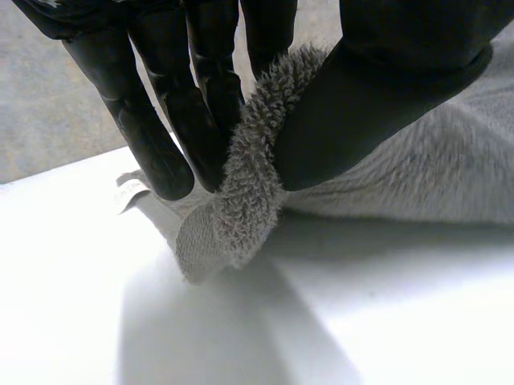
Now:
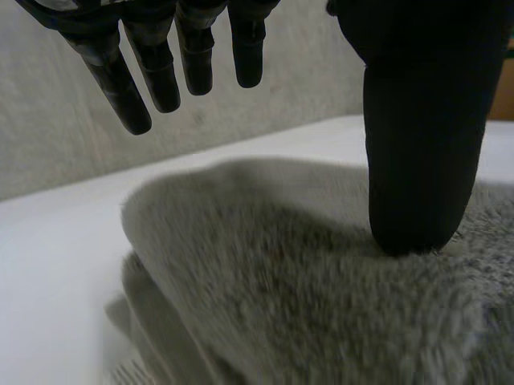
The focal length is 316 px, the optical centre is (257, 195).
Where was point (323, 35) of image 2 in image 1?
out of view
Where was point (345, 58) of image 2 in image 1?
out of view
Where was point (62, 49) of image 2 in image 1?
out of view
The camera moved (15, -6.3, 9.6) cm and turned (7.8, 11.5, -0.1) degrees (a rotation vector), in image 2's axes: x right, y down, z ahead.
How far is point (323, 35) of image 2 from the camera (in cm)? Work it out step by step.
In image 1: out of view, so can't triangulate
Depth by eye ≈ 79.3 cm
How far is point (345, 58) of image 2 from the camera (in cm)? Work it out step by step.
In image 1: out of view, so can't triangulate
Depth by eye ≈ 85.0 cm
